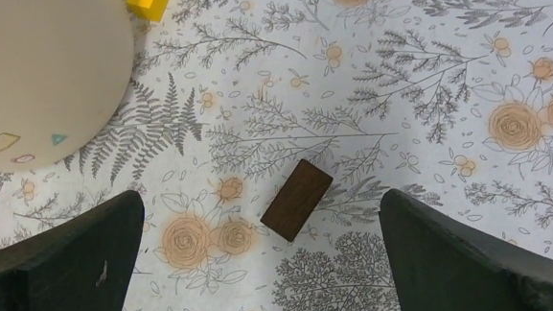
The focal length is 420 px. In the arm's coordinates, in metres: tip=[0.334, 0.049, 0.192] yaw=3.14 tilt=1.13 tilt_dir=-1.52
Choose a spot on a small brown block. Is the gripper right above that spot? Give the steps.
Small brown block: pixel (308, 182)
Going straight down, the gripper lands at: (292, 228)
Offset right in the image ≈ 0.013 m
Offset up in the image ≈ 0.034 m
Image right, in the arm's axes = (cos(yaw), sin(yaw)) = (cos(3.14), sin(3.14)) = (-1.000, 0.002)
Image up, in the arm's axes = (-sin(yaw), cos(yaw)) = (-0.002, -1.000)
Move = offset right × image right + offset up × image up = 0.013 × (-1.000, 0.002) + 0.034 × (-0.002, -1.000) = (-0.013, -0.034) m
New position = tip + move = (0.334, 0.049) + (-0.013, -0.034) = (0.321, 0.015) m
Length of the move = √((-0.013)² + (-0.034)²) = 0.036 m
Lined up (within 0.02 m)? 0.036 ≥ 0.02, so no
